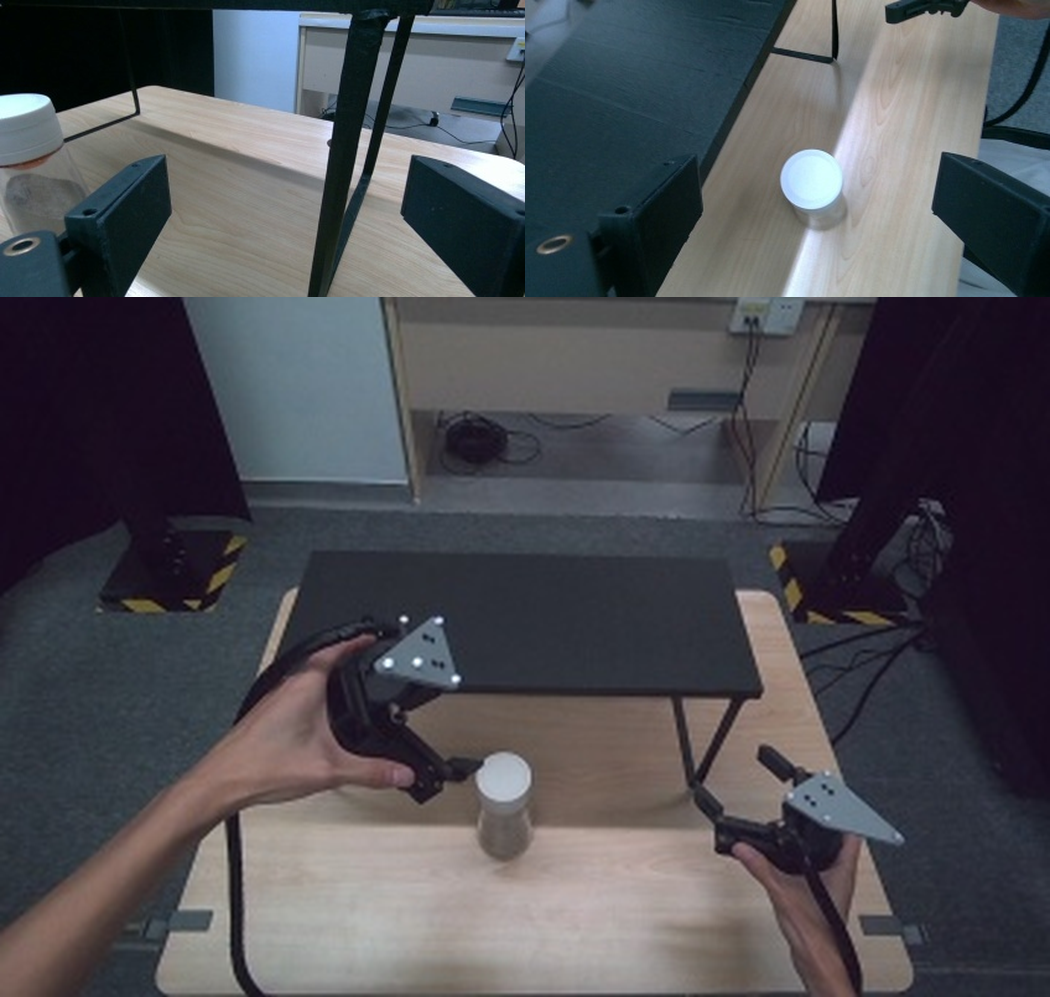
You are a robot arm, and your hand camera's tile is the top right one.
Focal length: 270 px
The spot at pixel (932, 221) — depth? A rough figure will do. Depth: 16 in.
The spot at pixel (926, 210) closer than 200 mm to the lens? no
